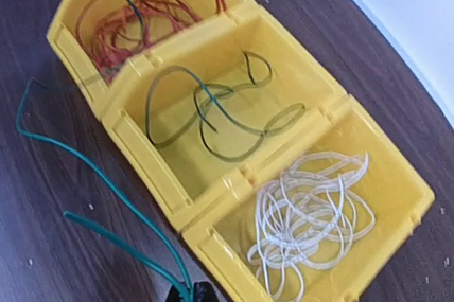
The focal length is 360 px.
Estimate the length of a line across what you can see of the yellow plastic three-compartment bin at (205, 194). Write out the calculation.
Physical span: about 18.2 cm
Edge pixels: (155, 200), (320, 64)
Apparent span = sqrt((320 - 155)^2 + (200 - 64)^2) = 214 px
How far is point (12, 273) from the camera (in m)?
0.267
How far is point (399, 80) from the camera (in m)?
0.406
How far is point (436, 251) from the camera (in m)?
0.300
